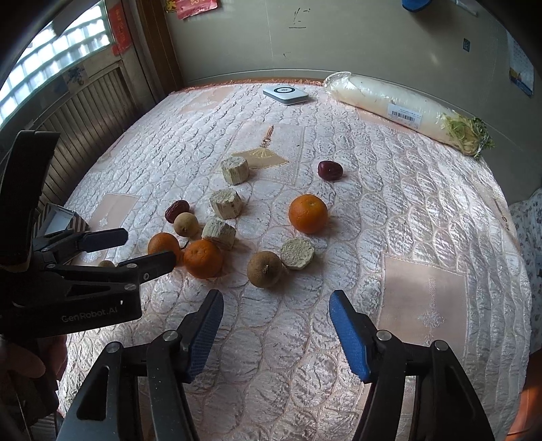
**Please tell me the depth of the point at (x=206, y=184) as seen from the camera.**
About 234 millimetres

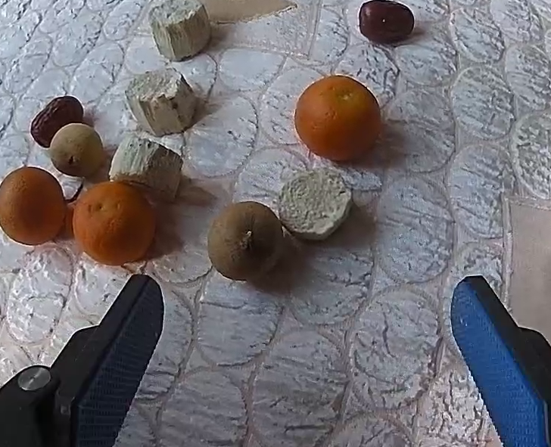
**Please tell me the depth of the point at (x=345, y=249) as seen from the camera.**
About 174 millimetres

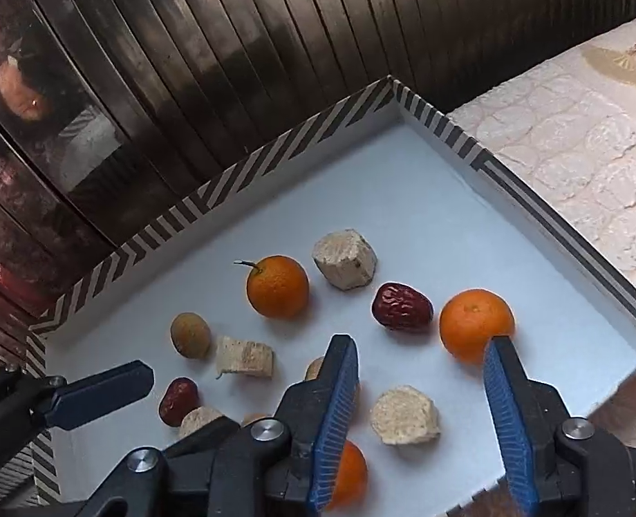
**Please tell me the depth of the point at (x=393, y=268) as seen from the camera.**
About 221 millimetres

